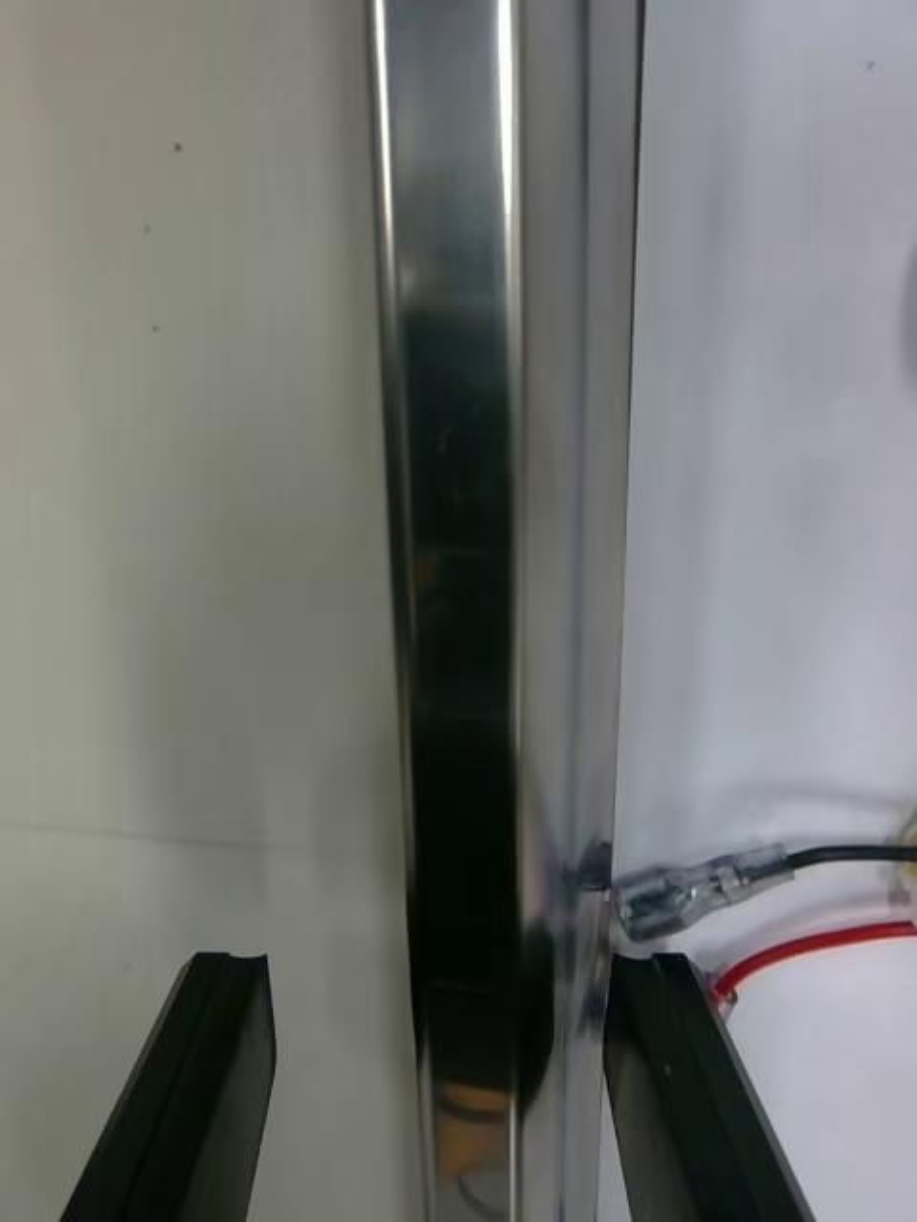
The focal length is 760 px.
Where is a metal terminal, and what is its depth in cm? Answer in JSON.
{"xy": [700, 888], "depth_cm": 10.1}
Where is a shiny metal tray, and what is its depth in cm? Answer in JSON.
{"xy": [461, 476], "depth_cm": 6.0}
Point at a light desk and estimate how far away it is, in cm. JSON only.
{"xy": [190, 476], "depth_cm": 9.4}
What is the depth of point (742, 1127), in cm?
7.4
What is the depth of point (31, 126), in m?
0.084
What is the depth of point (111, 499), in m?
0.096
